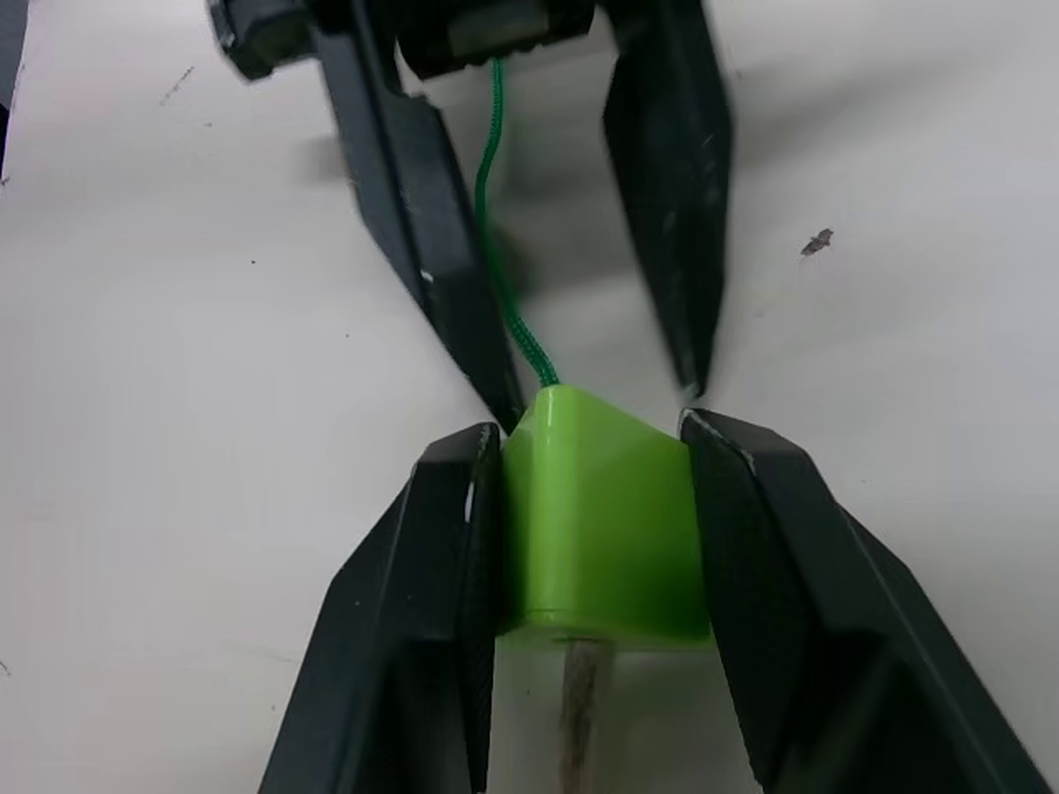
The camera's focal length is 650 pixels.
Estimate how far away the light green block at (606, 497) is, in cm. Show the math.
Real size ~ 3.0 cm
Edges: (605, 402), (608, 640)
Size in pixels = sqrt((608 - 605)**2 + (640 - 402)**2) = 238 px
Distance = focal length * real size / size in pixels = 650 * 3.0 / 238 = 8.2 cm
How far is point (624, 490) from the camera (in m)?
0.082
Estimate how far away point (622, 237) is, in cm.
11.8
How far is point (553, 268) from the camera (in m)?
0.117
